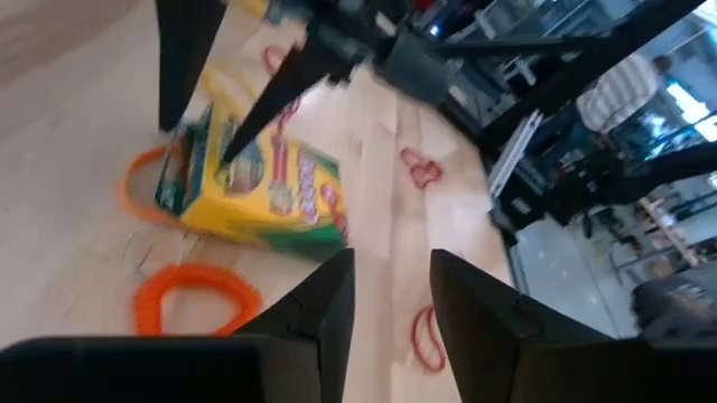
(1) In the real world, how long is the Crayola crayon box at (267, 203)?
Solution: 0.102 m, roughly.
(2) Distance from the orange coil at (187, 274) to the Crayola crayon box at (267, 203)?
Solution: Around 0.052 m, point to point.
